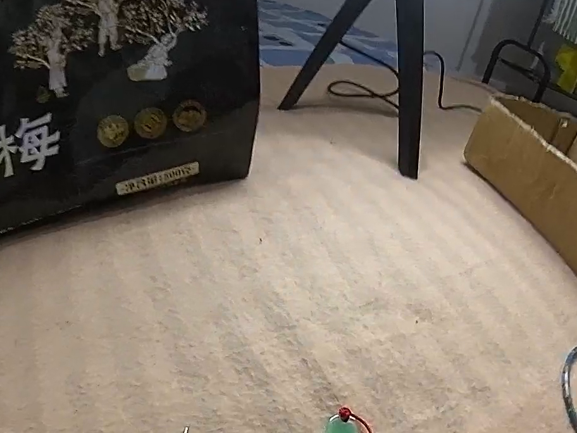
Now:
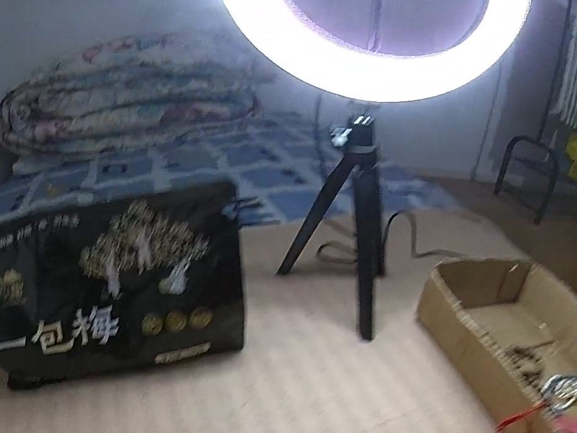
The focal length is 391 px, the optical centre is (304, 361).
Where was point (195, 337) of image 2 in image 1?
[180, 149]
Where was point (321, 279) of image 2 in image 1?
[337, 113]
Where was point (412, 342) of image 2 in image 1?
[467, 184]
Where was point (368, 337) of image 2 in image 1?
[412, 173]
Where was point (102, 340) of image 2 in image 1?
[36, 164]
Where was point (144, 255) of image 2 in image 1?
[109, 27]
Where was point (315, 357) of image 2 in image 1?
[353, 186]
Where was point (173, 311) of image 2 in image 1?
[147, 110]
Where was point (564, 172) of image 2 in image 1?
[553, 80]
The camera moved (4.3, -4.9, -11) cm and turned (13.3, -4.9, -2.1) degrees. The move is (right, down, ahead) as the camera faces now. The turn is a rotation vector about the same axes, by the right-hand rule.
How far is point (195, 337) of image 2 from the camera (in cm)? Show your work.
Same point in image 1: (180, 149)
Lens distortion: too large to triangulate
Estimated depth ≈ 30.8 cm
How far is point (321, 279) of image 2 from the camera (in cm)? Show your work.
Same point in image 1: (337, 113)
Lens distortion: too large to triangulate
Estimated depth ≈ 43.6 cm
